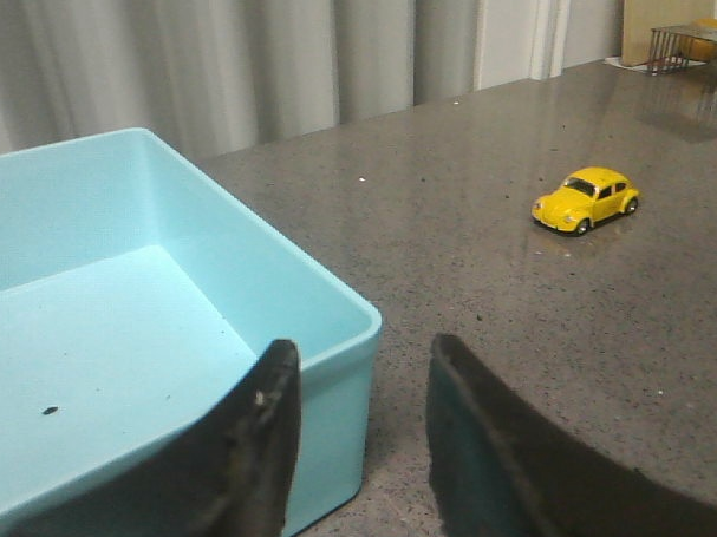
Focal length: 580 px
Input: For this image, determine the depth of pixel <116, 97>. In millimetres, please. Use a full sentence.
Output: The distance between the lens and pixel <116, 97> is 611 mm.
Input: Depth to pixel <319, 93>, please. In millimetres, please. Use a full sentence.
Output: Looking through the camera, pixel <319, 93> is about 746 mm away.
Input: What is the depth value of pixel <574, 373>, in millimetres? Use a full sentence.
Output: The range from the camera to pixel <574, 373> is 364 mm.
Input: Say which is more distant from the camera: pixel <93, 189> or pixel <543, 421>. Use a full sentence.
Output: Seen from the camera, of pixel <93, 189> and pixel <543, 421> the further one is pixel <93, 189>.
